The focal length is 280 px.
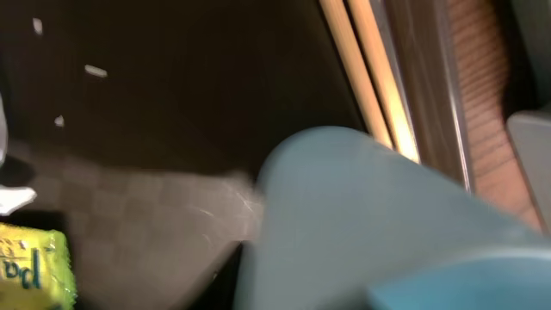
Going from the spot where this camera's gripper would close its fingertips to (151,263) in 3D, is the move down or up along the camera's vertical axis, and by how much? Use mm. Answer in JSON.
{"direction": "down", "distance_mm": 18}

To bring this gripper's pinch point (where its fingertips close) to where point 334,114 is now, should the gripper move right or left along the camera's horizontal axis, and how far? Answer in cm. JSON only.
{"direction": "right", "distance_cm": 2.5}

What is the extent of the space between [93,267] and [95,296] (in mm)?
18

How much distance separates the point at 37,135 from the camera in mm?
106

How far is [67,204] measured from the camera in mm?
117

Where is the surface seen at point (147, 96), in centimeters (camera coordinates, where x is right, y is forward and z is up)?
(-5.0, 10.7, 2.2)

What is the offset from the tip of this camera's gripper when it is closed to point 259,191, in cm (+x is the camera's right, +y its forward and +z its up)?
(-0.7, 3.2, 1.7)

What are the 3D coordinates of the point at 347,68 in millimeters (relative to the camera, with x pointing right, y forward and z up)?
(28, 112, 35)

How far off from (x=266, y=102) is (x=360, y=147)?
4.4cm

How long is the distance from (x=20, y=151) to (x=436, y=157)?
17.6cm

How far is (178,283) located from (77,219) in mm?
56

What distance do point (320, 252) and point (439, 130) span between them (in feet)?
0.278

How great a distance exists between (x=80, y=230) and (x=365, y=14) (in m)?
0.148

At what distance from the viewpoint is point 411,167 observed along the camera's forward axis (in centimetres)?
12.4

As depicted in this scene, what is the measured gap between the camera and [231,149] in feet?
0.390

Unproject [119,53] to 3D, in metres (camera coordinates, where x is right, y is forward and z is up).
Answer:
(-0.057, 0.100, 0.037)

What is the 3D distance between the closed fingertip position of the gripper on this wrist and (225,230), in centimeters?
4.4

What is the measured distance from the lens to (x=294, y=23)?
0.105m

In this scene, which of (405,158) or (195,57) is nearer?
(195,57)

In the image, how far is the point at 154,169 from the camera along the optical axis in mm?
117

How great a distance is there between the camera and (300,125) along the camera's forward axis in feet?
0.391

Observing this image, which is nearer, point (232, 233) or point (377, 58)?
point (377, 58)

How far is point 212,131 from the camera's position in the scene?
0.115 meters

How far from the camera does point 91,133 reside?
10.8cm
